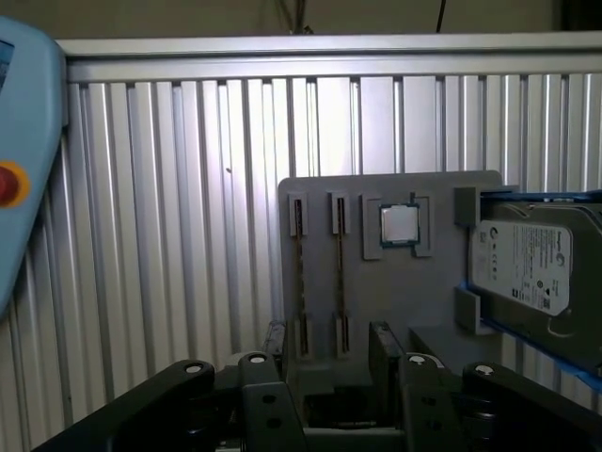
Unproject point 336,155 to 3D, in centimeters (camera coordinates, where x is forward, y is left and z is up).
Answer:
(33.7, -3.1, 6.8)

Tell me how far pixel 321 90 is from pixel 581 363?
278 millimetres

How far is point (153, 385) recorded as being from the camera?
9.4 cm

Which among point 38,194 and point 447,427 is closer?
point 447,427

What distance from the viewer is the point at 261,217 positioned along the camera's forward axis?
339mm

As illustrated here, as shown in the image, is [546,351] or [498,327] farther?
[498,327]

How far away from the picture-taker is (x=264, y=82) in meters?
0.330

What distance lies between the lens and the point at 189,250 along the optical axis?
0.338 m

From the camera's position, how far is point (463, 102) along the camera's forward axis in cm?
34.0

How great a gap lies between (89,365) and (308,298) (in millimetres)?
213

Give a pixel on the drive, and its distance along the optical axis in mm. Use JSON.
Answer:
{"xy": [532, 269], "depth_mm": 257}

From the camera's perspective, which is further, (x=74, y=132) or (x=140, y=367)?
(x=140, y=367)

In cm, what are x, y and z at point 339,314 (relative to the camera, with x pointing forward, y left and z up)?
(34.0, -3.4, -7.6)

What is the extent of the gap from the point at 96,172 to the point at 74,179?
20 mm

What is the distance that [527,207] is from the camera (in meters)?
0.259

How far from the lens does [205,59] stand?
32.5 centimetres

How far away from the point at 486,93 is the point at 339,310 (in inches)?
9.50

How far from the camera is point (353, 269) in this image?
1.113 ft
